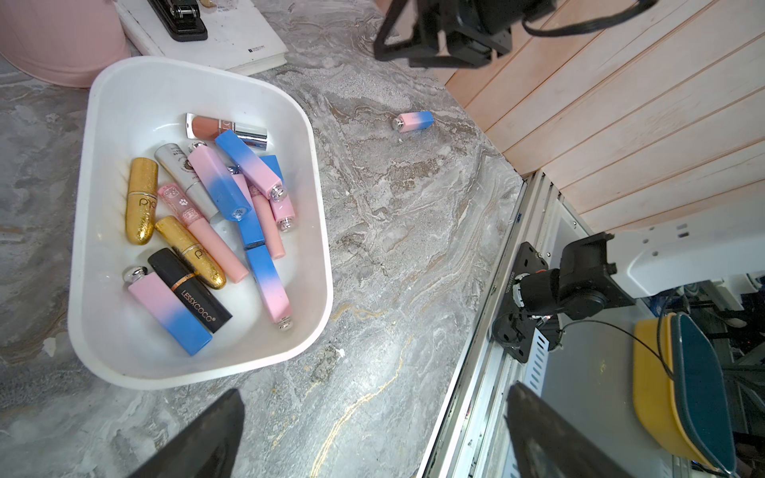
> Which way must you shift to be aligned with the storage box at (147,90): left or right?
left
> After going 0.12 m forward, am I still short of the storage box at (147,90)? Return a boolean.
true
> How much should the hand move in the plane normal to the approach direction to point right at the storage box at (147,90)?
0.195 m to the left, 0.095 m up
